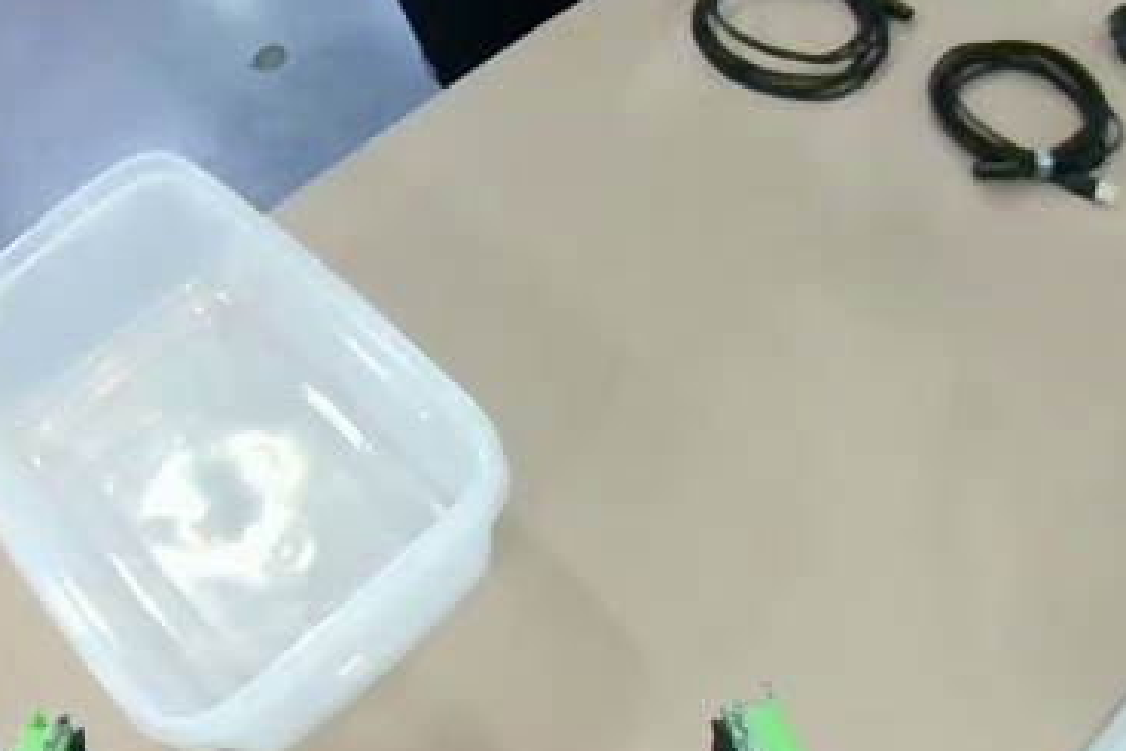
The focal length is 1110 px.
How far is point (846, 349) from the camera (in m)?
0.609
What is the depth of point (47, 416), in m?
0.681
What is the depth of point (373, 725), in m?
0.559
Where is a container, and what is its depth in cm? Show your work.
Pixel: (456, 416)
Edge pixels: (34, 590), (377, 310)
Span in pixels = √((377 − 34)² + (590 − 310)²) = 443 px
Actual span ≈ 21.5 cm
Distance = focal length × actual span ÷ span in pixels = 1110 × 21.5 ÷ 443 = 53.9 cm
